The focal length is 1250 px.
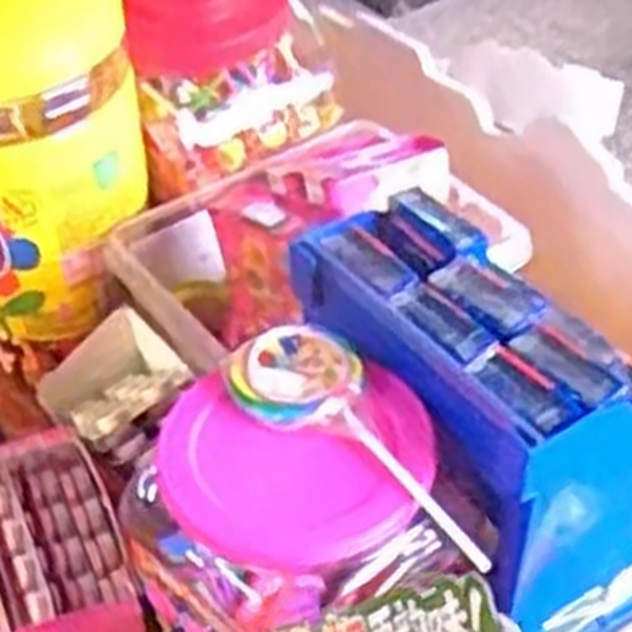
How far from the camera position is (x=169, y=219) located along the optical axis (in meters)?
0.74

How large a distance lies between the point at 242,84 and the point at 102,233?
0.459ft

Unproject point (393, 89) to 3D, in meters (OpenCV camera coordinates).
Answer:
(0.050, -0.146, 0.840)

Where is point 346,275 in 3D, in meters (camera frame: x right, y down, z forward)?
(0.014, -0.018, 0.582)

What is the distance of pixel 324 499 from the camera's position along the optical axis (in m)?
0.52

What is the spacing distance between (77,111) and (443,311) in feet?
0.80

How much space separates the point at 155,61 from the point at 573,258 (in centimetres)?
27.9

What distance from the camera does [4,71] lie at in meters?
0.66

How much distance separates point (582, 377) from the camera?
51.6cm

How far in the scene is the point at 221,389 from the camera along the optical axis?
0.55m

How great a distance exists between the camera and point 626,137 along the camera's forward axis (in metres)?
2.57

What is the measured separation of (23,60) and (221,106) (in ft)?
0.54

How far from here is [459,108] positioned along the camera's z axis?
830 mm

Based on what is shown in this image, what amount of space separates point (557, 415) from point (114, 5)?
13.60 inches

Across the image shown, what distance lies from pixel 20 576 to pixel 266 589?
5.68 inches

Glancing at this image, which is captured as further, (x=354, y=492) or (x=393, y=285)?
(x=393, y=285)

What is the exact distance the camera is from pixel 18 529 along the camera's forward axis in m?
0.64

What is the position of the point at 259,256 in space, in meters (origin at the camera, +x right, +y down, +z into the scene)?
(-0.031, -0.031, 0.684)

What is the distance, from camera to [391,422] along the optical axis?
0.54m
